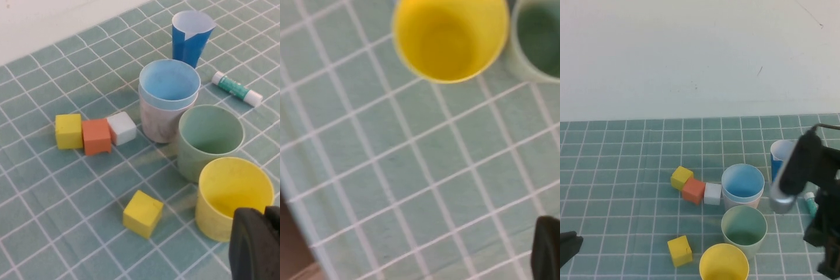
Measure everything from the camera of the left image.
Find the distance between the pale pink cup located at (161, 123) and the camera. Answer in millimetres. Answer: About 465 millimetres.
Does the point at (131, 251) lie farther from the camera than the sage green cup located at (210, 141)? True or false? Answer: false
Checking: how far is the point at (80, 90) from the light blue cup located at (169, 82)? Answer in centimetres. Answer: I get 15.8 centimetres.
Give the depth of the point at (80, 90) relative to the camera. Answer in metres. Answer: Somewhere near 0.570 metres.
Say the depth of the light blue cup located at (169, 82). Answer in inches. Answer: 19.2 inches from the camera.
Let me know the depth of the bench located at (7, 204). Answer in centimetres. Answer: Depth: 44.1 centimetres.
